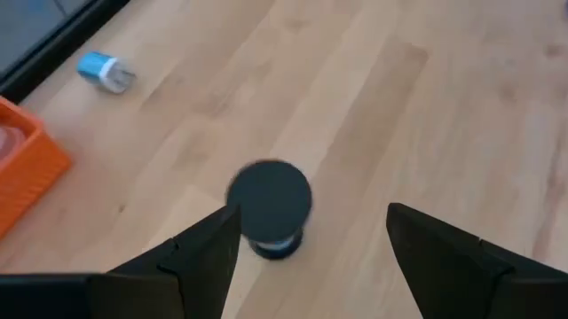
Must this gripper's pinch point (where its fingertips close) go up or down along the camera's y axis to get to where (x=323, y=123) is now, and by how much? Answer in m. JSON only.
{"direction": "up", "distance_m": 0.057}

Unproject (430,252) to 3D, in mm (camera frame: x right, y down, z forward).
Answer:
(40, 25, 79)

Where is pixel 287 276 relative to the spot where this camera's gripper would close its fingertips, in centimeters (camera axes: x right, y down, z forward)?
(-0.9, 7.1, 11.7)

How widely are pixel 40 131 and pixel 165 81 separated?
0.396ft

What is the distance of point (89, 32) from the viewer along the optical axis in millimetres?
323

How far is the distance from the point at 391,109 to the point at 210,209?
0.197 meters

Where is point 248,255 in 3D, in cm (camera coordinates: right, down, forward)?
(-3.0, 7.5, 23.3)

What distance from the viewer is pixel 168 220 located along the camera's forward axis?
24.5 cm

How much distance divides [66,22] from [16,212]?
207mm

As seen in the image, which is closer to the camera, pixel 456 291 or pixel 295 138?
pixel 456 291

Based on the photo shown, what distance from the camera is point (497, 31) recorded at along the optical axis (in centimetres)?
32.1

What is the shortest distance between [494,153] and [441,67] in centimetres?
10.4

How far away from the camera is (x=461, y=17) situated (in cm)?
33.0

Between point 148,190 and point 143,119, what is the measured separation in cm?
7.6

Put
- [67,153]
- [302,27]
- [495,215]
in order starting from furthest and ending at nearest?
[302,27]
[67,153]
[495,215]

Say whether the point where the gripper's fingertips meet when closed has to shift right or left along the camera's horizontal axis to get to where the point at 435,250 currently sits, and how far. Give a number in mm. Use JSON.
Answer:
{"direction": "right", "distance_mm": 30}

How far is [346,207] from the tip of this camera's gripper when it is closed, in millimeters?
146

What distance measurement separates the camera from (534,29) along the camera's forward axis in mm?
321

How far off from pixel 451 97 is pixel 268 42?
201 mm

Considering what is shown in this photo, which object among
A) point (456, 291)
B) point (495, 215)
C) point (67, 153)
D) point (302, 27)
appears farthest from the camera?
point (302, 27)

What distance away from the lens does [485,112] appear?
281 mm

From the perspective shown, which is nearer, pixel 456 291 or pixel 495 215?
pixel 456 291

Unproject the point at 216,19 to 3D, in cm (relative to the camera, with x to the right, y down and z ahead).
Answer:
(-8.2, -16.9, 33.5)

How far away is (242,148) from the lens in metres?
0.271

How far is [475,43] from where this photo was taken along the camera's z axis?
31.4 cm

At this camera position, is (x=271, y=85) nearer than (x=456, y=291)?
No

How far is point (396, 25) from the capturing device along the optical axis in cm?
32.7
